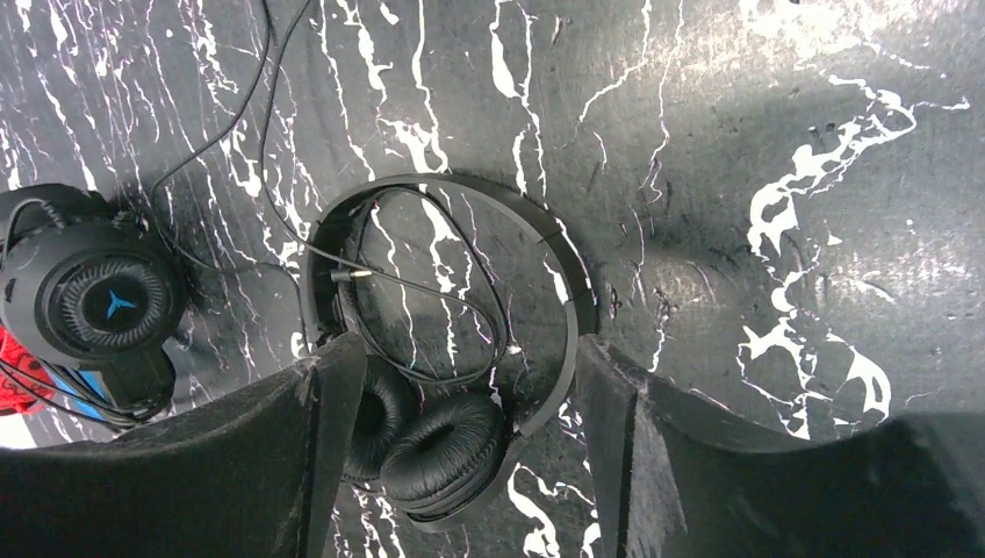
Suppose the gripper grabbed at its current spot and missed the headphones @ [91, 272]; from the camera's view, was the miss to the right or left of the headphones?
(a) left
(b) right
(b)
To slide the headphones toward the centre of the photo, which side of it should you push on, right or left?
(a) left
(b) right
(a)
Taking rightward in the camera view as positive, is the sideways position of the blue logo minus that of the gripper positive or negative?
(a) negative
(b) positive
(a)
